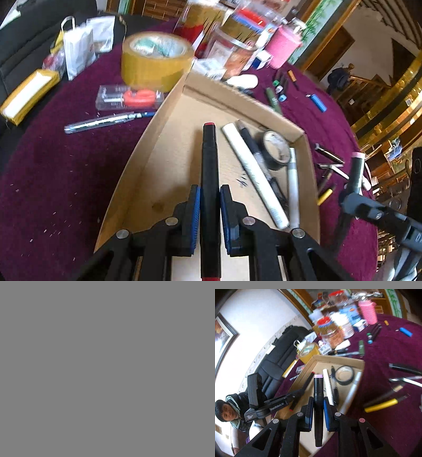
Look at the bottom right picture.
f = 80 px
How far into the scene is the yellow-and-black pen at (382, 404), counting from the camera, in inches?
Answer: Close to 4.9 in.
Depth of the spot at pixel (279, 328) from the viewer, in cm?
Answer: About 117.2 cm.
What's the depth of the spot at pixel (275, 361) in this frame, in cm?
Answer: 104.6 cm.
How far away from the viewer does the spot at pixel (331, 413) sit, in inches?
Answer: Its depth is about 3.1 in.
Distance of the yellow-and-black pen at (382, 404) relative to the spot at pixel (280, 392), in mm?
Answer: roughly 411 mm
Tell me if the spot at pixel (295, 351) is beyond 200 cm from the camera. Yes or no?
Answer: no
